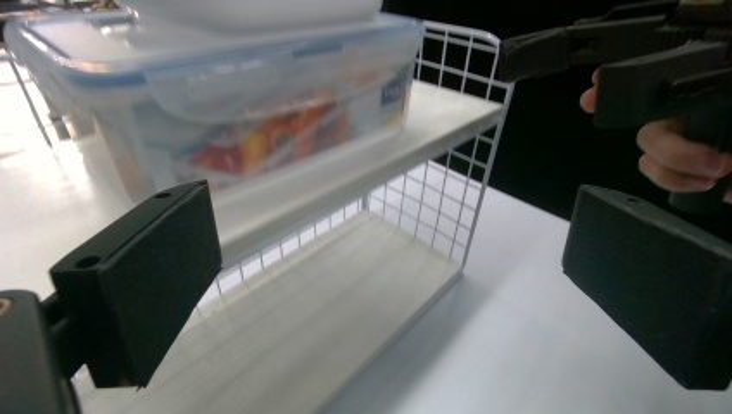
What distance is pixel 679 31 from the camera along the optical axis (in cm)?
18.8

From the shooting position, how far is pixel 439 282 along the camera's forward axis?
402 millimetres

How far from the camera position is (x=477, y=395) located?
31.6 centimetres

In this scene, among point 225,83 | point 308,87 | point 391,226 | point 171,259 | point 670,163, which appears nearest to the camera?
point 171,259

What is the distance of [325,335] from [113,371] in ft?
0.956

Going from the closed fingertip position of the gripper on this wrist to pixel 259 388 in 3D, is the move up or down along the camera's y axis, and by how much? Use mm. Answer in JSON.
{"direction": "down", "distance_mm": 142}

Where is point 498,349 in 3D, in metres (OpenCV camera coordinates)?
(0.125, 0.135, 0.354)

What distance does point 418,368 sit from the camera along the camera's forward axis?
1.094ft

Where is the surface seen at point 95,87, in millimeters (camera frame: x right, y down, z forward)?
(-92, -41, 126)

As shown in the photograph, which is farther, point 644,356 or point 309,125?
point 644,356

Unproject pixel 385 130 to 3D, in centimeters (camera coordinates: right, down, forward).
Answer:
(1.3, -5.1, 24.7)

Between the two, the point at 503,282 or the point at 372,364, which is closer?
the point at 372,364

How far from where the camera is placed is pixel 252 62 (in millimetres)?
159

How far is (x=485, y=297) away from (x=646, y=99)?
0.280 meters

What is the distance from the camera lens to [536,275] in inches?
17.25

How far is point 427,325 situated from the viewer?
373 millimetres

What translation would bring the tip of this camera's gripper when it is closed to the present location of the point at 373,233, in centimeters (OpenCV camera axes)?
(-0.1, 3.1, 35.0)

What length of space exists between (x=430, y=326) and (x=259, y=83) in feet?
0.955

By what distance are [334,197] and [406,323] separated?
0.676ft

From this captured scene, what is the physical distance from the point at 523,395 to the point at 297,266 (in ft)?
0.811

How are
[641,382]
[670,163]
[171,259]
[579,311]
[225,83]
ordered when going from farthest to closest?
1. [579,311]
2. [641,382]
3. [670,163]
4. [225,83]
5. [171,259]

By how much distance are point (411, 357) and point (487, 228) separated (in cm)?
23.2

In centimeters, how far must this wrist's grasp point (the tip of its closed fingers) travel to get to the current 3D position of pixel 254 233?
8.2

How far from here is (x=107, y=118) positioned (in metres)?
0.137

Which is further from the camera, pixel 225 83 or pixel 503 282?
pixel 503 282

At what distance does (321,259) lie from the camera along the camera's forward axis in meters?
0.420

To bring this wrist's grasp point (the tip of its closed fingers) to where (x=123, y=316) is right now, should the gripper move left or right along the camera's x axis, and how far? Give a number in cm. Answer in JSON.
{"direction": "left", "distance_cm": 4.9}
